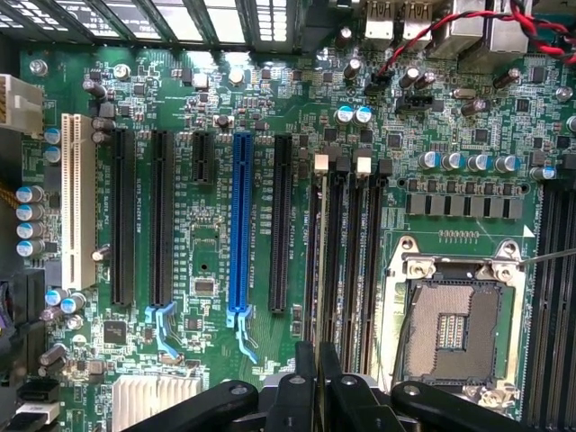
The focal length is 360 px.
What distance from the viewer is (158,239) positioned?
0.184m

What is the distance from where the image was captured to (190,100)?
18.2cm

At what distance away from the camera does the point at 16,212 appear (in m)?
0.176

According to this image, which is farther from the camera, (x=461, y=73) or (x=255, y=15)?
(x=461, y=73)

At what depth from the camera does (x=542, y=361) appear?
194 millimetres

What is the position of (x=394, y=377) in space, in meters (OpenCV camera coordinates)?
(0.058, 0.086, 0.191)

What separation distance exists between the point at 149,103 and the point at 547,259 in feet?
0.734

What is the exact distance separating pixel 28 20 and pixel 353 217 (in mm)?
177

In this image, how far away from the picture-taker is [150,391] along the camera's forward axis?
0.187 meters

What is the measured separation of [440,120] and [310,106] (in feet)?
0.225

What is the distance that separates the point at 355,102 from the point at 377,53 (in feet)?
0.089

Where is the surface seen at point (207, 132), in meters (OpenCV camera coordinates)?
(-0.040, -0.043, 0.176)

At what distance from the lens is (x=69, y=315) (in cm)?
18.9

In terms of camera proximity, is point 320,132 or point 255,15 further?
point 320,132

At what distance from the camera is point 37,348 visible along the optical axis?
183 millimetres

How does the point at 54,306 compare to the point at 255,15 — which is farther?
the point at 54,306

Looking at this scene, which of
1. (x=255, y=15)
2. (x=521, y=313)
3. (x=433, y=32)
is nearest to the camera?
(x=255, y=15)

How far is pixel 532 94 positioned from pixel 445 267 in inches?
4.02

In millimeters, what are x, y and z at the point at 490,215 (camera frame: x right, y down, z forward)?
(106, -2, 183)

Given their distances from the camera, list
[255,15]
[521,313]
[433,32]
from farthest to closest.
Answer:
1. [521,313]
2. [433,32]
3. [255,15]

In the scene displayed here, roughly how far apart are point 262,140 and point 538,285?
0.169 meters

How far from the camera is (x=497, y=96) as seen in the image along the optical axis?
0.604ft

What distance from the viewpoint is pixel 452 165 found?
17.9 centimetres
